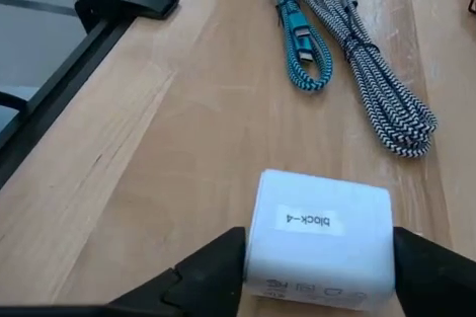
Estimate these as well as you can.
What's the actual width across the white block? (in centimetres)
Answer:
Best guess: 4.4 cm.
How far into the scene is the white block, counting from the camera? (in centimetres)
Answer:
Roughly 9.8 cm from the viewpoint.
